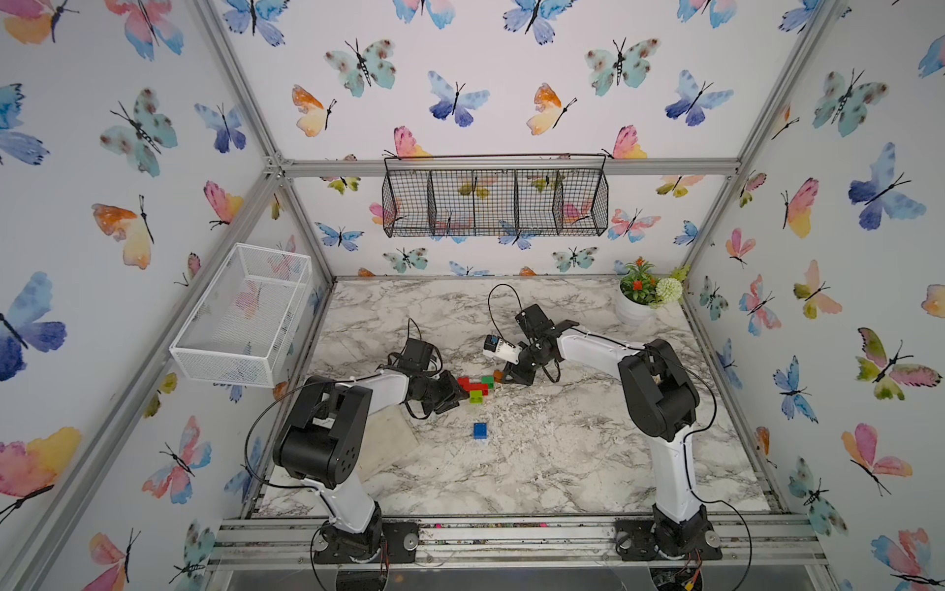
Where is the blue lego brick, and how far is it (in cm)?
(481, 429), 89.5 cm
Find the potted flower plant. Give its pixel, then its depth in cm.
(639, 294), 100.7 cm
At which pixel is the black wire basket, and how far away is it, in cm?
(447, 194), 99.2 cm
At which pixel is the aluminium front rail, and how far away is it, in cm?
(235, 543), 76.4 cm
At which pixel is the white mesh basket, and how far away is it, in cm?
(249, 315), 88.5 cm
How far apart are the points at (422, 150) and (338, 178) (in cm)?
24.7
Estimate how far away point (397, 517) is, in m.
0.789
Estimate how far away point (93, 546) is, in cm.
52.5
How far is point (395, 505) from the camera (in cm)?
80.6
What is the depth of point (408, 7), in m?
0.724
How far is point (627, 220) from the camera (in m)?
1.112
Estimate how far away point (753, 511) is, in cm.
80.4
